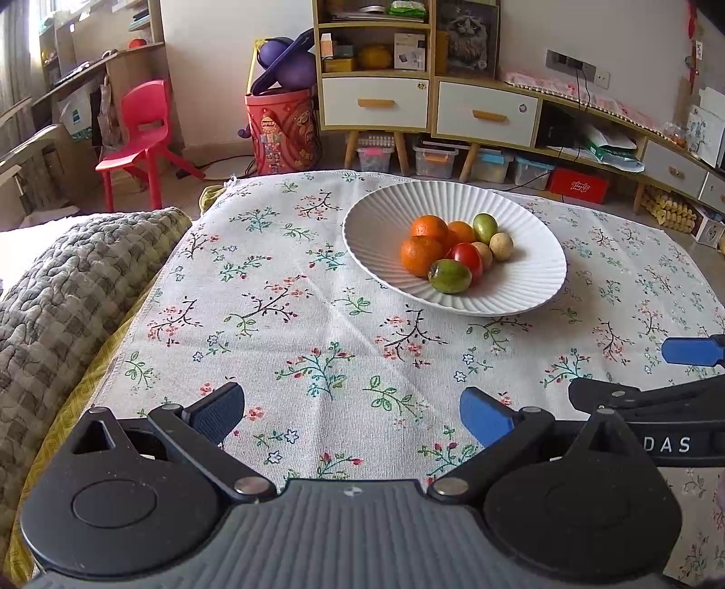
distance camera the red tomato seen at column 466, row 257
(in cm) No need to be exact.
27 centimeters
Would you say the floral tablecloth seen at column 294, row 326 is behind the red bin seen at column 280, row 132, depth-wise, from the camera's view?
no
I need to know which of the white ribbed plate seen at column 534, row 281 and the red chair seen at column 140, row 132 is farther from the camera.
the red chair
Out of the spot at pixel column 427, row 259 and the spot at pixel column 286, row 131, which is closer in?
the spot at pixel column 427, row 259
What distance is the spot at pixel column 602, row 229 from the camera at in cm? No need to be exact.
39 centimeters
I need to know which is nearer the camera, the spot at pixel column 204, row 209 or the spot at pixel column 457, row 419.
the spot at pixel column 457, row 419
